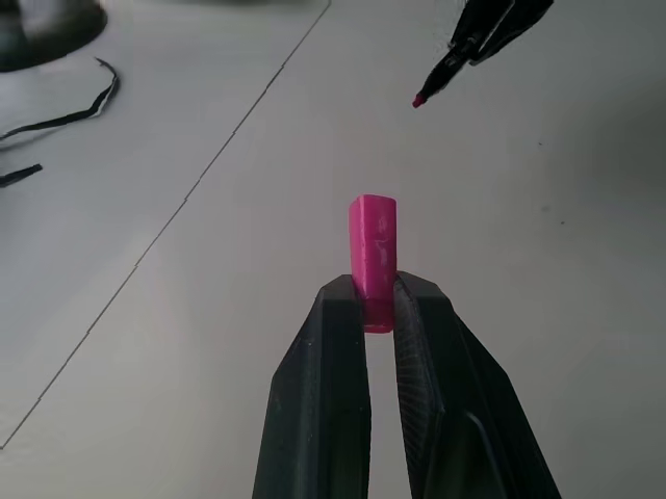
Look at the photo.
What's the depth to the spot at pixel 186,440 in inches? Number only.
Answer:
6.2
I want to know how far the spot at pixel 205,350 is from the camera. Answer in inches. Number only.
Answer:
7.1
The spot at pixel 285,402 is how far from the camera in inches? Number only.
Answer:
2.5
